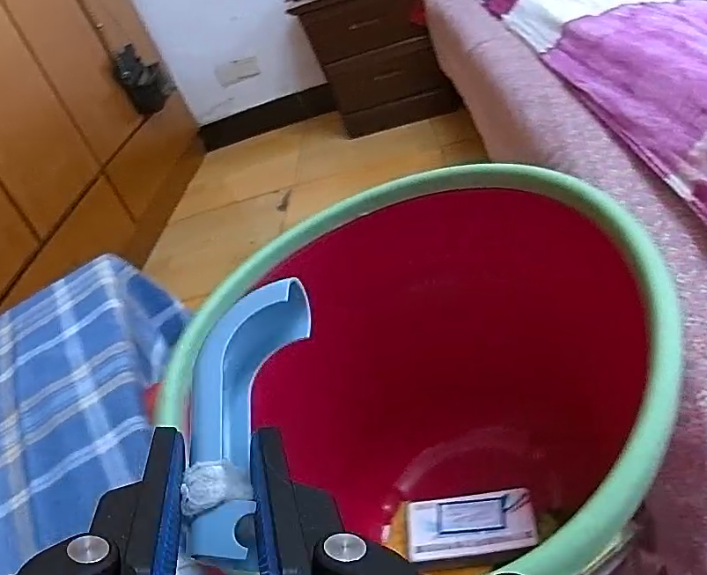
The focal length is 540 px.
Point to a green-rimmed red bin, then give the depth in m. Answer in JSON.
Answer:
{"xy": [666, 318], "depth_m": 0.188}

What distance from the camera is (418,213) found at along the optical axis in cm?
32.6

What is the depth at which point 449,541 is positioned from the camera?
0.336 meters

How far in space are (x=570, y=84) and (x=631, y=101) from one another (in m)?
0.153

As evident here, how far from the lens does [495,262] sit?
0.327m

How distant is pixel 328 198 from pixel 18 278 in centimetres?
91.4

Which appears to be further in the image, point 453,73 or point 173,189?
point 173,189

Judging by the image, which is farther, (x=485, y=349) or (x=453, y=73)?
(x=453, y=73)

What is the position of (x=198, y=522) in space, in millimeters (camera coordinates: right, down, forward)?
(-28, 46, 95)

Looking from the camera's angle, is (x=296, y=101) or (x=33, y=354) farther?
(x=296, y=101)

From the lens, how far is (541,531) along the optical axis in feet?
1.085

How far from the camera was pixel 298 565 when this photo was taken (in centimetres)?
7.1

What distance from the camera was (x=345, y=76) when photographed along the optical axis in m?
1.747

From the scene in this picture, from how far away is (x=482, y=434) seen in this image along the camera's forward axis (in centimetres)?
42.9

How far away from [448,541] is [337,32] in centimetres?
165.2

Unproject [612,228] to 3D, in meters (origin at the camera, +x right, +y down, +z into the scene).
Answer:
(0.120, -0.027, 0.229)

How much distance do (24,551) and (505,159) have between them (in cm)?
94.3

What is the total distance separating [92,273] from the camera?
462mm
